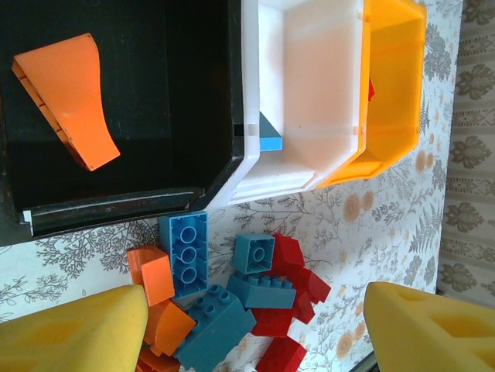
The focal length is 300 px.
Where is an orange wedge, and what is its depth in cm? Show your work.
Location: (66, 96)
Edges: (50, 44), (89, 170)
Size in the image = √((89 - 50)² + (170 - 44)²) = 132 px
True size ≈ 6.5 cm
Depth = focal length × true size / size in the image = 300 × 6.5 / 132 = 14.8 cm
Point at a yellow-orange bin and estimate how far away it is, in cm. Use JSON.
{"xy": [394, 77], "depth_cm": 32.7}
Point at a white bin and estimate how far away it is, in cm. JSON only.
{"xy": [309, 93], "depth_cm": 27.2}
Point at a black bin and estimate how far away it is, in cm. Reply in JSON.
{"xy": [124, 194], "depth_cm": 17.0}
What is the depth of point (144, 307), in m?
0.093
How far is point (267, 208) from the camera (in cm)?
30.2
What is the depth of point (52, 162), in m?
0.181
